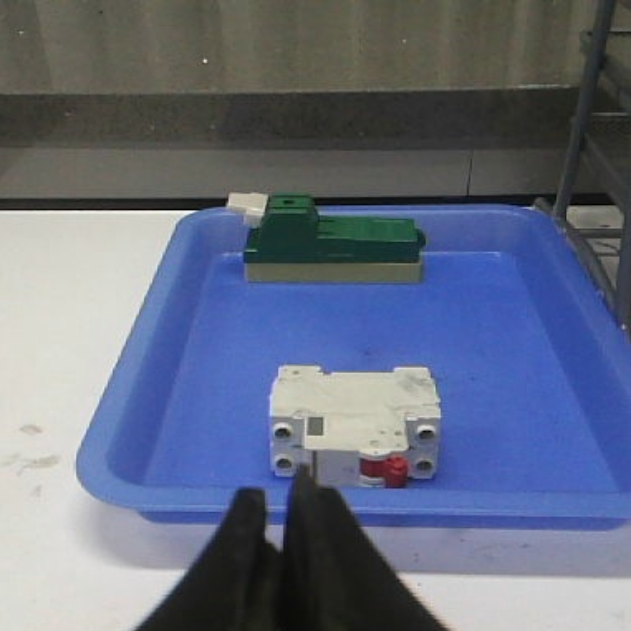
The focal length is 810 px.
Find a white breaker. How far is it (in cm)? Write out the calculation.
Pixel: (363, 429)
Endpoints: (270, 424), (439, 427)
Span in pixels = √((439 - 270)² + (427 - 424)²) = 169 px
Actual span ≈ 7.4 cm
Distance from the camera = focal length × actual span / span in pixels = 810 × 7.4 / 169 = 35.5 cm
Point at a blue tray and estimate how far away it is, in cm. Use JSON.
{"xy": [562, 438], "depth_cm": 39.7}
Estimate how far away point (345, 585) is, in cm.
8.8
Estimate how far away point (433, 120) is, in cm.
63.1
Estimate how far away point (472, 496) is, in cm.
32.3
